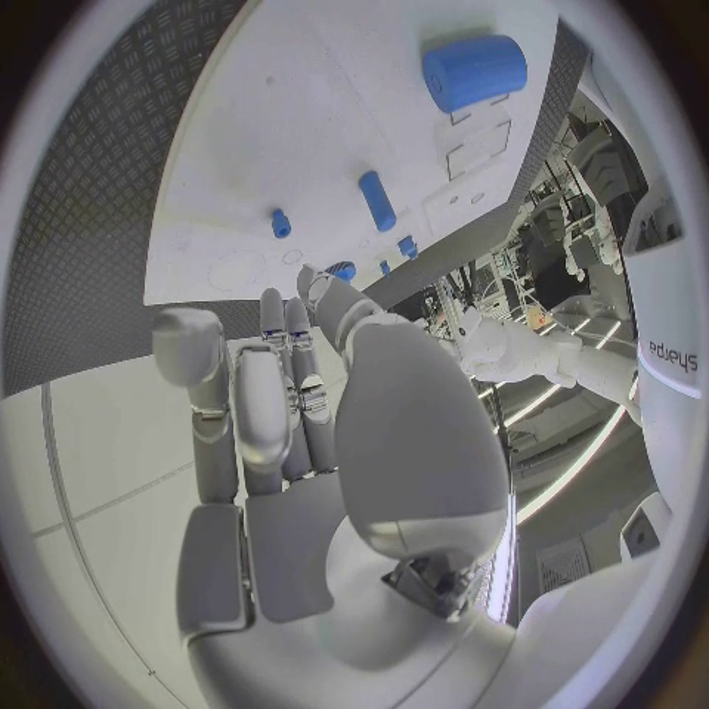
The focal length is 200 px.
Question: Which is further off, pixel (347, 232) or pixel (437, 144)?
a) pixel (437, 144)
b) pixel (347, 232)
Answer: b)

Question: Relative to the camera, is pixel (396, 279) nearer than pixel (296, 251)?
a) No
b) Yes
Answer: a)

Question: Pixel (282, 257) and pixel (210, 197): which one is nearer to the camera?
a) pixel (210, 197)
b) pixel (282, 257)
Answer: a)

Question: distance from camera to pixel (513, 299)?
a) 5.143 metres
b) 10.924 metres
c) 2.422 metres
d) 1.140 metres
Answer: c)

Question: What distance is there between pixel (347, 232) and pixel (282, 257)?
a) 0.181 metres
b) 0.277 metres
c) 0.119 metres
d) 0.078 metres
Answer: d)

